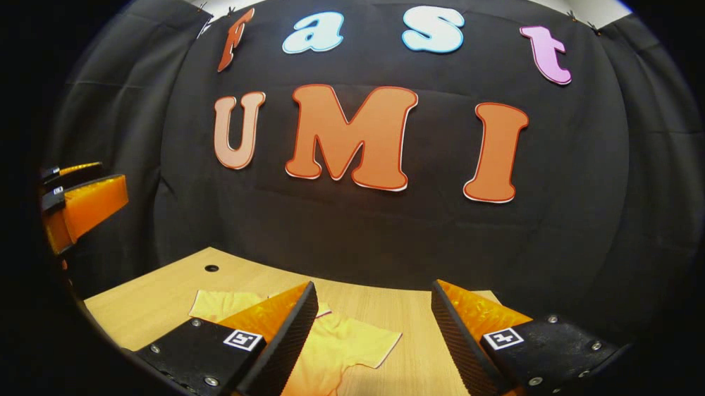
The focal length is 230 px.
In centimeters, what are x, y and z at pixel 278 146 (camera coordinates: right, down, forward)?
(-21.8, -16.7, 61.6)

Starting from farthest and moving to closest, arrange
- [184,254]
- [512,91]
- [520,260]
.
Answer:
[184,254]
[520,260]
[512,91]

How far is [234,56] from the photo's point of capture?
60.0 centimetres

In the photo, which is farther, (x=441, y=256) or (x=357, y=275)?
(x=357, y=275)

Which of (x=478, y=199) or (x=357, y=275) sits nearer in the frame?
(x=478, y=199)

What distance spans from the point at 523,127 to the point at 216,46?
117.0cm

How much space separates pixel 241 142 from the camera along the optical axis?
658mm

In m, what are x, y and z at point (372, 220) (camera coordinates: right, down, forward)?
(0.053, 0.070, 0.598)

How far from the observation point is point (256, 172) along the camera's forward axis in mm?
658

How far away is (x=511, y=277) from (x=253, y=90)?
1066 millimetres

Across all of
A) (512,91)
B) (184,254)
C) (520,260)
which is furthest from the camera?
(184,254)

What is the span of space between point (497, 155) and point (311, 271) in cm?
66.8

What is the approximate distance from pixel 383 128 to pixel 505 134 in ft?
1.031

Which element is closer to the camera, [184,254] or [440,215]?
[440,215]

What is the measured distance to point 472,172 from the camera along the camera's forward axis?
500 millimetres

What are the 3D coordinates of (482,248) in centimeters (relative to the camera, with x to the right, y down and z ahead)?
(36.0, 16.6, 54.5)

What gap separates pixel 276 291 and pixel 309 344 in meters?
0.241

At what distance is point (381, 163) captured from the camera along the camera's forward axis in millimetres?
549

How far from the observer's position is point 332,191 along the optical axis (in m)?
0.603

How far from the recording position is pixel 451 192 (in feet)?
1.729

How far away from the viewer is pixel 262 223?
697 mm

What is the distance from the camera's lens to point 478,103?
0.451 meters

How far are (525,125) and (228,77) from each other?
0.967m
